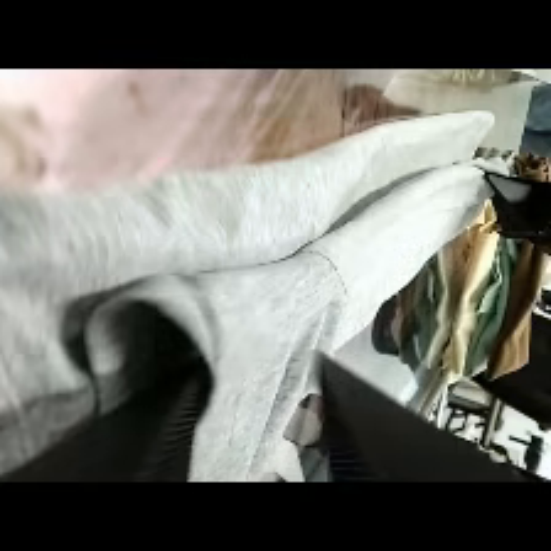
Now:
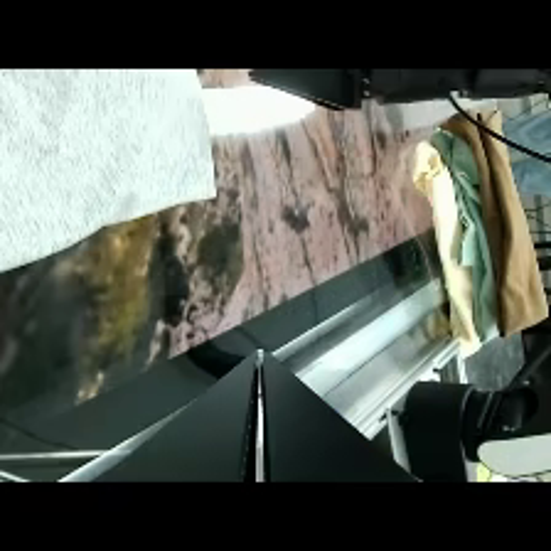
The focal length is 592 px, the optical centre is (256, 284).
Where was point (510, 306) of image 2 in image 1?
[505, 355]
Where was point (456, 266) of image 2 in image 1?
[470, 312]
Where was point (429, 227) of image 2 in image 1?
[457, 270]
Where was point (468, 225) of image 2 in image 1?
[497, 280]
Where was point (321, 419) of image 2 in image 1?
on the gripper
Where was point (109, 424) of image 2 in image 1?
out of view
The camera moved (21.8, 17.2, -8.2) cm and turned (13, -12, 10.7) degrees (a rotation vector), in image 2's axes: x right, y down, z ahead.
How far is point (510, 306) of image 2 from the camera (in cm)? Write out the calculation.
Match in image 1: (505, 355)
Lens distortion: small
Corrected for the turn = (505, 355) rotated by (-13, 12, -10.7) degrees = (710, 445)
Disparity in x = 710 − 510 = 200 px
Pixels from centre = 710 − 256 = 454 px
Depth = (focal length × move right − pixels from centre × move ahead) / disparity = (592 × 21.8 − 454 × (-8.2)) / 200 = (12905.6 − (-3722.8)) / 200 = 16628.4 / 200 = 83.1 cm
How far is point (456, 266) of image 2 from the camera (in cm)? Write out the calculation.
Match in image 1: (470, 312)
Lens distortion: small
Corrected for the turn = (470, 312) rotated by (-13, 12, -10.7) degrees = (649, 401)
Disparity in x = 649 − 456 = 193 px
Pixels from centre = 649 − 256 = 393 px
Depth = (focal length × move right − pixels from centre × move ahead) / disparity = (592 × 21.8 − 393 × (-8.2)) / 193 = (12905.6 − (-3222.6)) / 193 = 16128.2 / 193 = 83.6 cm
